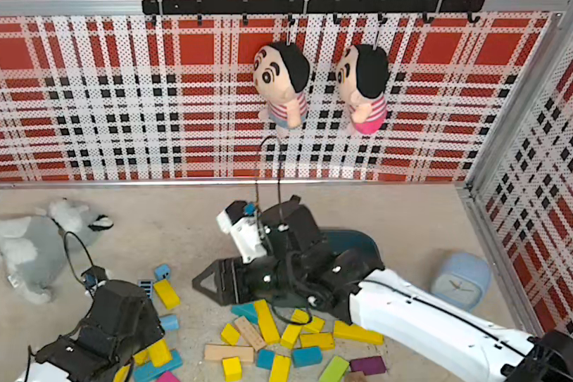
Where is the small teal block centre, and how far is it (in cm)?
(301, 357), 94.4 cm
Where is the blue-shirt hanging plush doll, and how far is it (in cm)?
(281, 69), 92.8 cm
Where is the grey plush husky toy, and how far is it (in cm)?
(32, 250), 99.0 cm
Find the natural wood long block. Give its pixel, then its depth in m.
(209, 351), 0.952 m
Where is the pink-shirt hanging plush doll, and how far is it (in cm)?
(364, 68), 95.6 cm
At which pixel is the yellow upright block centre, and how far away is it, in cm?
(280, 372), 92.6 cm
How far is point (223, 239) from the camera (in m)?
1.13
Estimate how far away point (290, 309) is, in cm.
100.9
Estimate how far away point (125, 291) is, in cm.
67.0
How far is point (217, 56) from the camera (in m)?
1.03
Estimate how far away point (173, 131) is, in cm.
118.8
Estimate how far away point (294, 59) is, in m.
0.95
